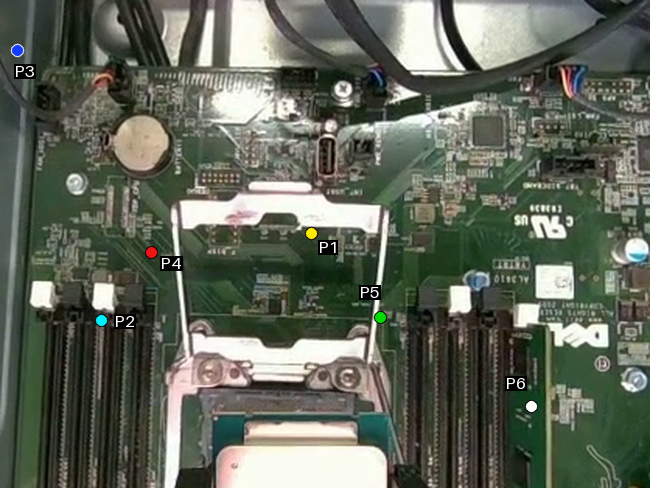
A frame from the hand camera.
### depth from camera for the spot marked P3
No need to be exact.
Roughly 20 centimetres

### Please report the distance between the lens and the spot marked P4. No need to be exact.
Roughly 21 centimetres

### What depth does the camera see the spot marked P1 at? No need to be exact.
Roughly 22 centimetres

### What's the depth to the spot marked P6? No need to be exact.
Roughly 19 centimetres

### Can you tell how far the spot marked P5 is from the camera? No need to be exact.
Roughly 22 centimetres

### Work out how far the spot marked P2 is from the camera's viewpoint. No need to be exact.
Roughly 20 centimetres

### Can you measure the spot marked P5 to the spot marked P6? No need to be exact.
Roughly 5 centimetres

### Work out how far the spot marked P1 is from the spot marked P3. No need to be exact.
Roughly 12 centimetres

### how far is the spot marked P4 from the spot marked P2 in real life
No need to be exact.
Roughly 3 centimetres

